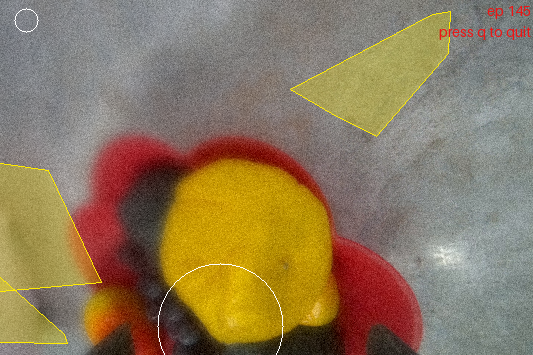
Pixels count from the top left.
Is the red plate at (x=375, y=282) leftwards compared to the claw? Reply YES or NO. NO
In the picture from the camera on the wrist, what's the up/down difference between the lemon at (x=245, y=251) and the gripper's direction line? 3.7 centimeters up
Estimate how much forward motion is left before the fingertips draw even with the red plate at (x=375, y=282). 3.9 centimeters
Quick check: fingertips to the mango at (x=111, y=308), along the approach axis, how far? 7.7 centimeters
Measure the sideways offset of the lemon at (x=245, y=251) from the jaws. 0.1 centimeters left
